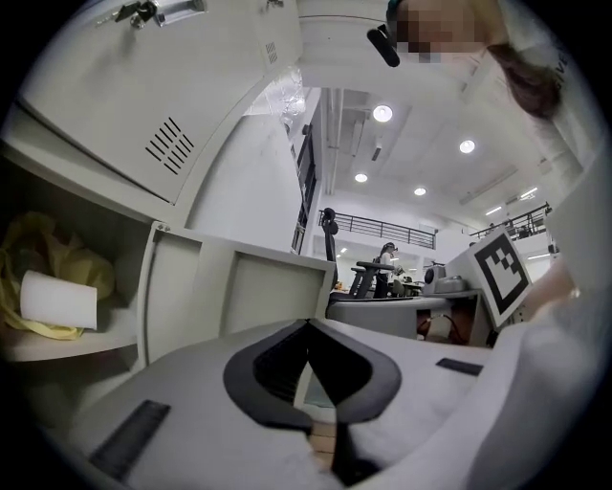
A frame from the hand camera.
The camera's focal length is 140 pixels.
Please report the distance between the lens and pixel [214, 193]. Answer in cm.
24.3cm

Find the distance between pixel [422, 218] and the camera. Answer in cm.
560.5cm

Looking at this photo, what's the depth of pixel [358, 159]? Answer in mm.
4817mm

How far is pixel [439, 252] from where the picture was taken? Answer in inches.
202.6in

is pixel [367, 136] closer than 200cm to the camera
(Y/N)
N

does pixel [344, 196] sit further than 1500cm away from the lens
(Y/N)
N

